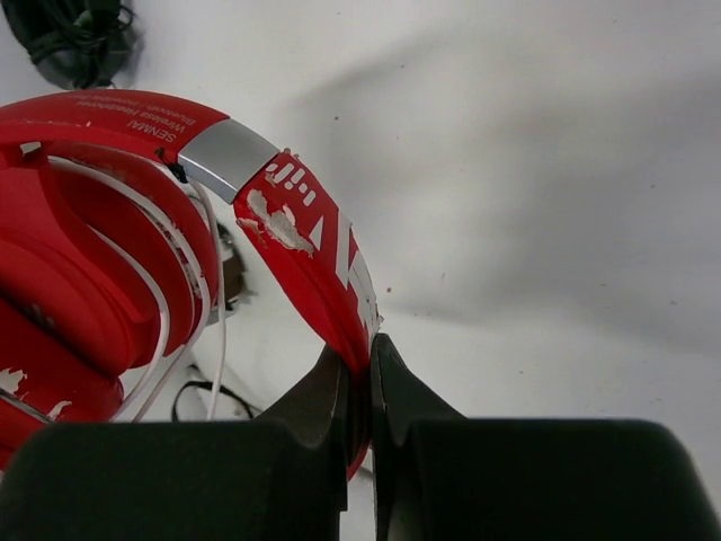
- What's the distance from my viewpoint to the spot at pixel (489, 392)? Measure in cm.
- 29.1 cm
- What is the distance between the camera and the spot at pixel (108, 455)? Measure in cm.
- 3.2 cm
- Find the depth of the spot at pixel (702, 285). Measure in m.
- 0.175 m
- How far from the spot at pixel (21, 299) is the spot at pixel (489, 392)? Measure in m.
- 0.253 m
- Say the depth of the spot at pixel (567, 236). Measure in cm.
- 20.6 cm
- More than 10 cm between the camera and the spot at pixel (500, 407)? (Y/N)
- Y
